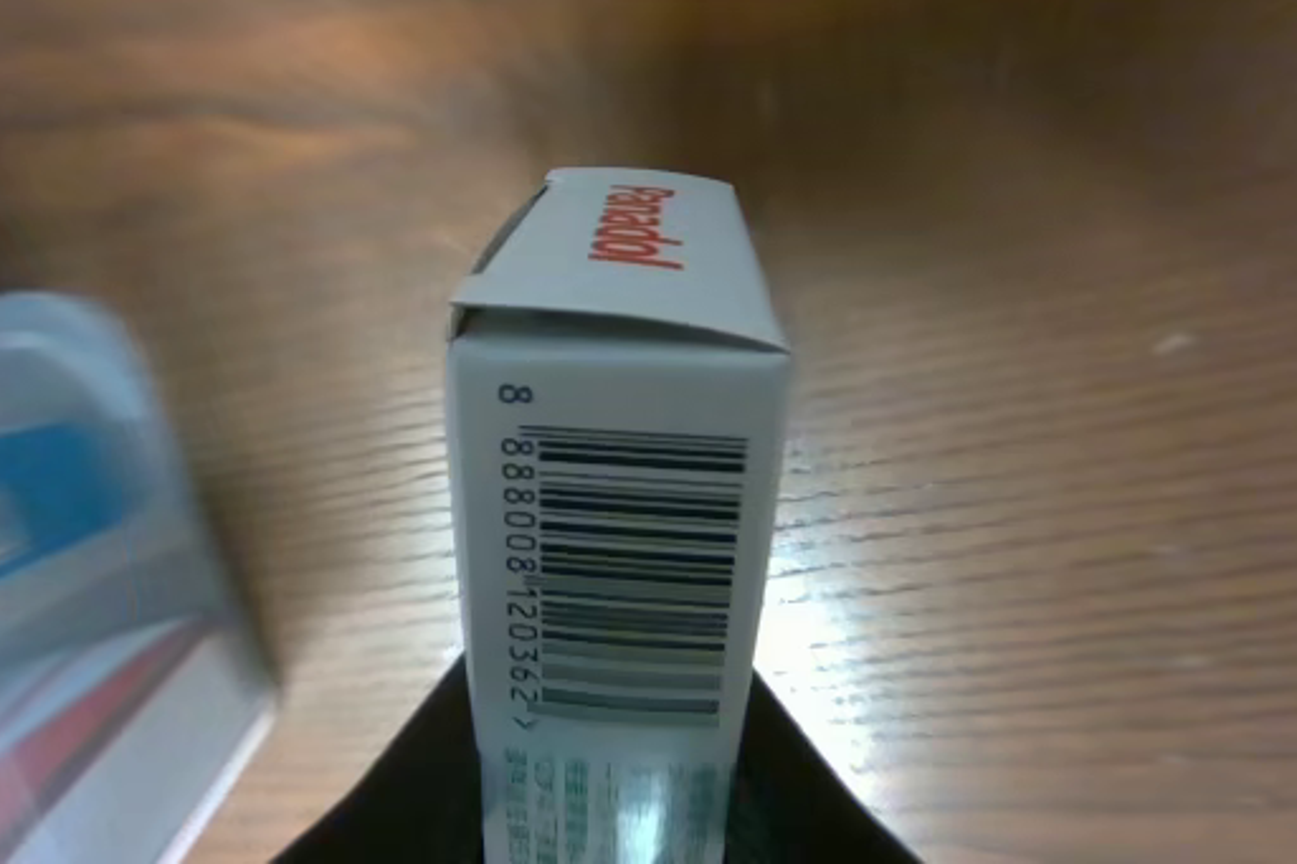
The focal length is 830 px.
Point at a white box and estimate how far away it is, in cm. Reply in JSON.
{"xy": [616, 335], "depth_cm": 5.8}
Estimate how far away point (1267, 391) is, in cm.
14.0
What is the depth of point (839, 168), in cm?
13.9
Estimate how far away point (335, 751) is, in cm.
19.4
